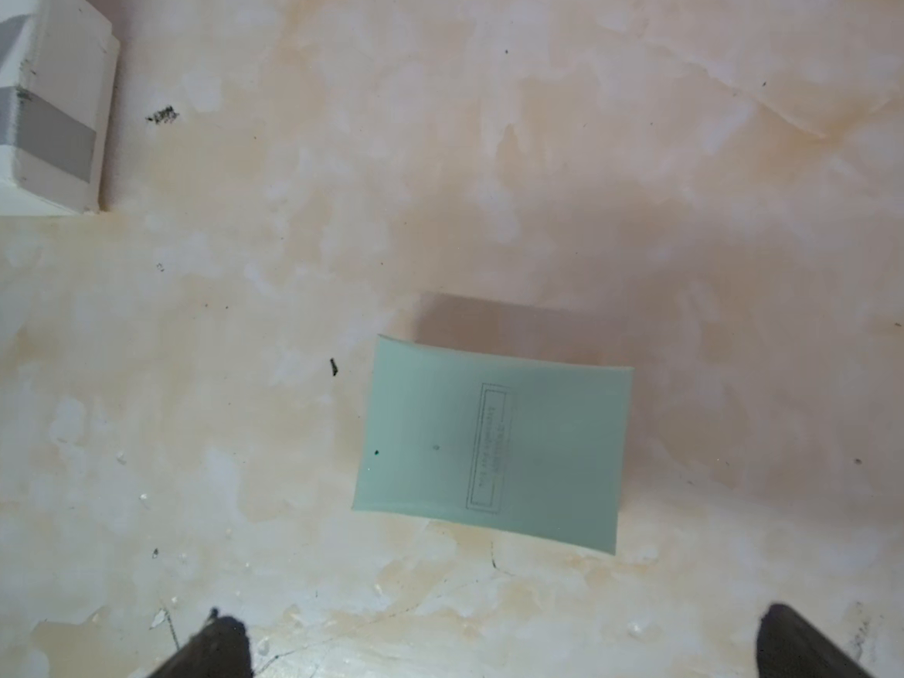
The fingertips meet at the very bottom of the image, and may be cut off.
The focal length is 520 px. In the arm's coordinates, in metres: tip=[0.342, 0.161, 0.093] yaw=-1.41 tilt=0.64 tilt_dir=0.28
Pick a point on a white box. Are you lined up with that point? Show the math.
White box: pixel (30, 168)
Where the gripper would land if lowered vertically: (529, 550)
Error right in the picture ≈ -0.166 m
Error up in the picture ≈ 0.118 m
Picture right, in the arm's axes = (cos(yaw), sin(yaw)) = (cos(-1.41), sin(-1.41)) = (0.160, -0.987)
Picture up, in the arm's axes = (-sin(yaw), cos(yaw)) = (0.987, 0.160)
Move = error right × picture right + error up × picture up = -0.166 × (0.160, -0.987) + 0.118 × (0.987, 0.160) = (0.090, 0.183) m
Target = tip + move = (0.342, 0.161) + (0.090, 0.183) = (0.432, 0.344) m
Distance to move = √(0.090² + 0.183²) = 0.204 m
Lined up (within 0.02 m)? 0.204 ≥ 0.02, so no
